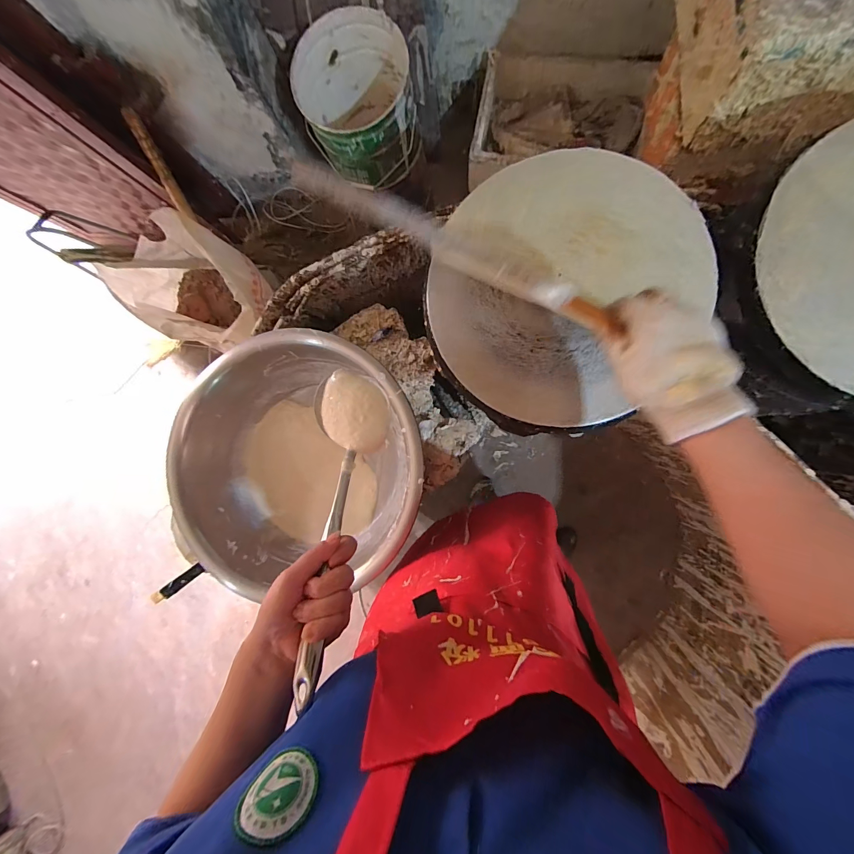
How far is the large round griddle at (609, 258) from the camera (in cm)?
51.0
